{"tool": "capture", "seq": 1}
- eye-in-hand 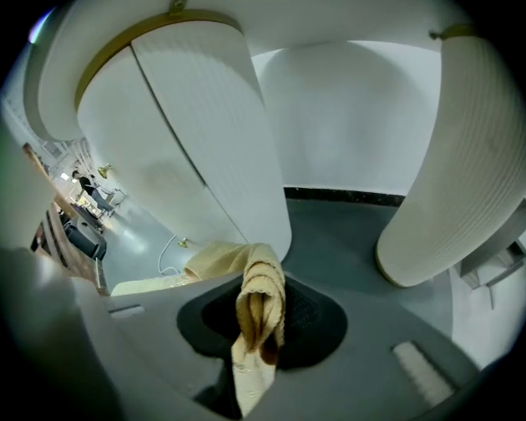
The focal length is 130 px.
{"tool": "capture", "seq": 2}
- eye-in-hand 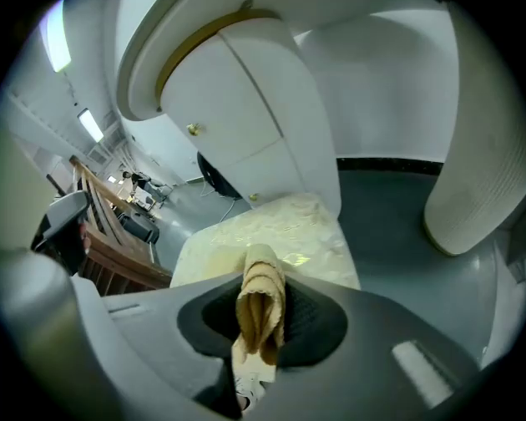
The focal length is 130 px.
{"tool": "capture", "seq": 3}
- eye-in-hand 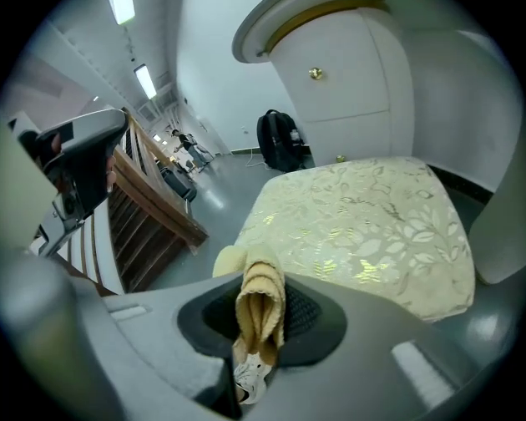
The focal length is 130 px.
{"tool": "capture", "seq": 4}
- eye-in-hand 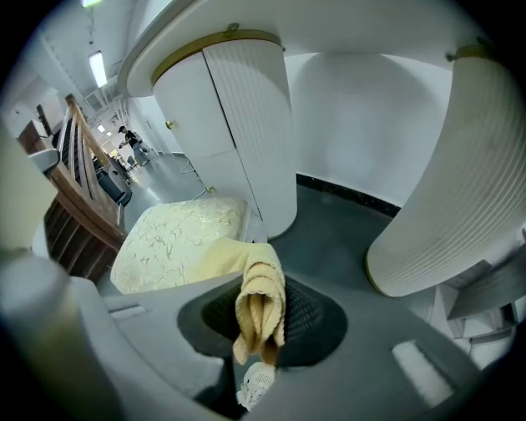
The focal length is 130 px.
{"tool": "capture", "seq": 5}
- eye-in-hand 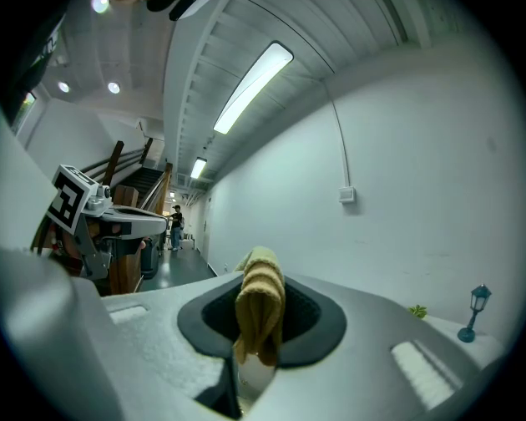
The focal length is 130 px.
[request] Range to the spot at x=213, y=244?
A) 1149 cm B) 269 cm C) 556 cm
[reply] B
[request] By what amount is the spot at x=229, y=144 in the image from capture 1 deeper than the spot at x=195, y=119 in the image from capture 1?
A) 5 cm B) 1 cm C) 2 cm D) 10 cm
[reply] A
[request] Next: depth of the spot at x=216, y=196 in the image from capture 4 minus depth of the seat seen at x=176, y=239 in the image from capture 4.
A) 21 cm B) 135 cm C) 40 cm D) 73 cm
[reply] A
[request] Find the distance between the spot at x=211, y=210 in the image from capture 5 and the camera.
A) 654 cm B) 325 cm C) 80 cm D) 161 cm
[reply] B
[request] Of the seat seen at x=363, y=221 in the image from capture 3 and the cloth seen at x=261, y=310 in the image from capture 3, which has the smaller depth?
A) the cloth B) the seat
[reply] A
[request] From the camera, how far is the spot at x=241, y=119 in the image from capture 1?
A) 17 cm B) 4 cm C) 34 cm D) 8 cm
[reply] A
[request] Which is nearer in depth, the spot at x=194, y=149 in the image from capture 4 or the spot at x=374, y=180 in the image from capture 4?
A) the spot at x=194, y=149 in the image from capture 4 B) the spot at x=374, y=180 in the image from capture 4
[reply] A
